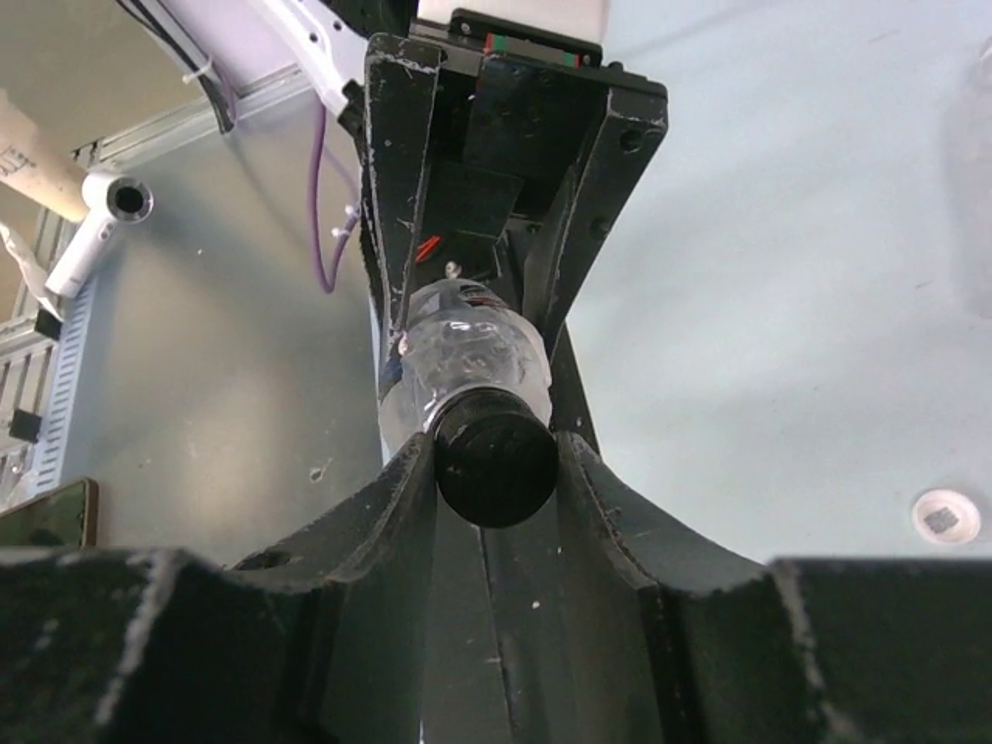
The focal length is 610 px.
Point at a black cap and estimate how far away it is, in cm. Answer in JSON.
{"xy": [498, 453], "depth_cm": 13.7}
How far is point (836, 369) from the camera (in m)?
0.39
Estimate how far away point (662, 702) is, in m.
0.06
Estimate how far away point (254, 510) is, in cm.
48.5
